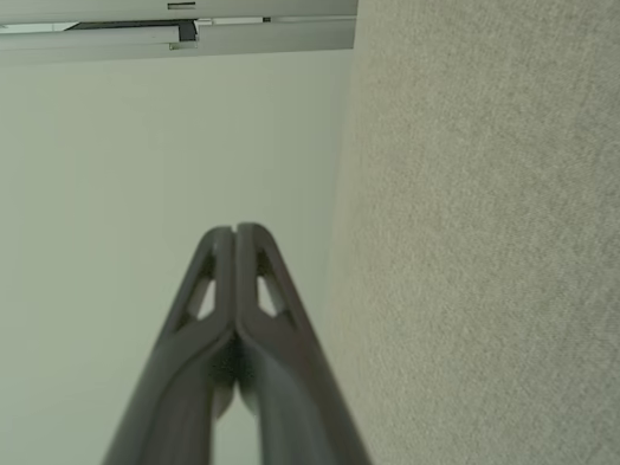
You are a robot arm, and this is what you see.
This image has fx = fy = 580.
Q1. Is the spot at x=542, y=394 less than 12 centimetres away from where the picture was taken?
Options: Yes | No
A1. No

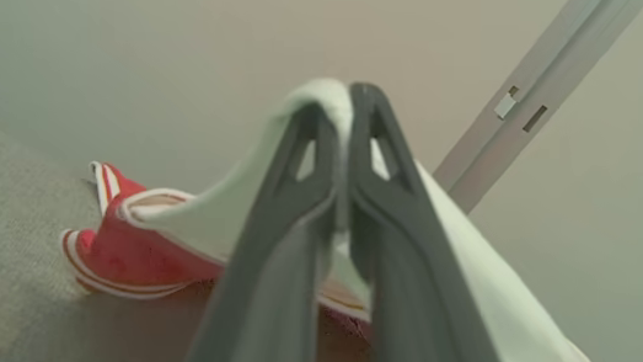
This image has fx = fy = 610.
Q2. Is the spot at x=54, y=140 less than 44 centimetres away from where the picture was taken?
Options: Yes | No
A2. No

